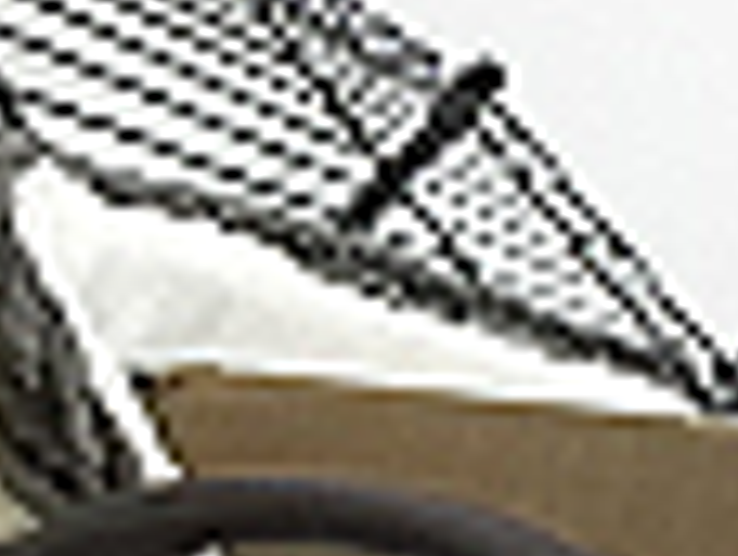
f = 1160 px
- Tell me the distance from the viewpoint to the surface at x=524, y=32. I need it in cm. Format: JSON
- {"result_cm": 92.6}
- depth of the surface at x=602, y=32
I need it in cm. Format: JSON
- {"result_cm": 98.0}
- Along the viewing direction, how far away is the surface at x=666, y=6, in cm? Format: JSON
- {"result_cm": 100.6}
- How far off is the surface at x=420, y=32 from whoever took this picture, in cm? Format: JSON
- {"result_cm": 86.8}
